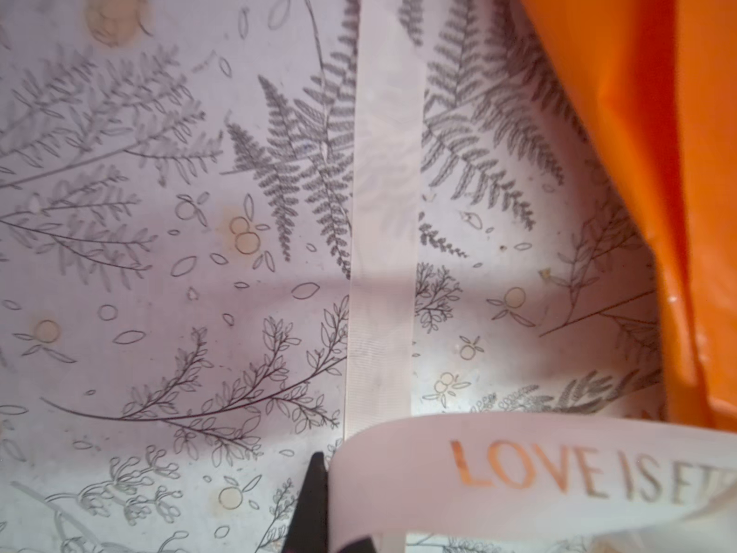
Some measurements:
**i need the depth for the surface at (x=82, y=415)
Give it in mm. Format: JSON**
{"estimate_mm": 102}

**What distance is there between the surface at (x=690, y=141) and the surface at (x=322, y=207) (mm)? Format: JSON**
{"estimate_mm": 103}

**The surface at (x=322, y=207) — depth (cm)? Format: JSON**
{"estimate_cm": 11.6}

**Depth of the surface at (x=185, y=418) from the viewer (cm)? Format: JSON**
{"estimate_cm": 10.9}

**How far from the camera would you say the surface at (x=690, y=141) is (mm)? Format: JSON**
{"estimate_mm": 94}

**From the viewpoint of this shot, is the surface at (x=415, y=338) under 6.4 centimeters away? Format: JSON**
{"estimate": false}

